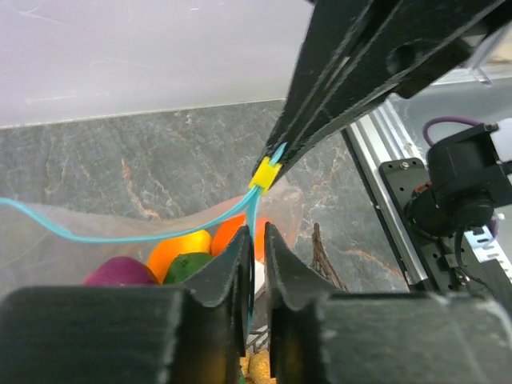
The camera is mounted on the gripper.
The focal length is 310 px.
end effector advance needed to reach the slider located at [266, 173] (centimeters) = 0.8
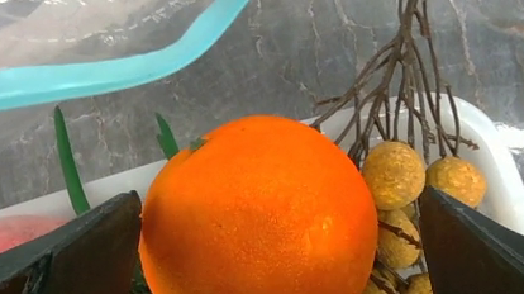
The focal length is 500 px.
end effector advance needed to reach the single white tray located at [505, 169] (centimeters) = 4.9
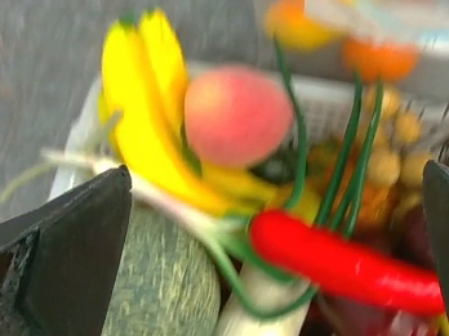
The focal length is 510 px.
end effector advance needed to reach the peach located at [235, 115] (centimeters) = 12.9
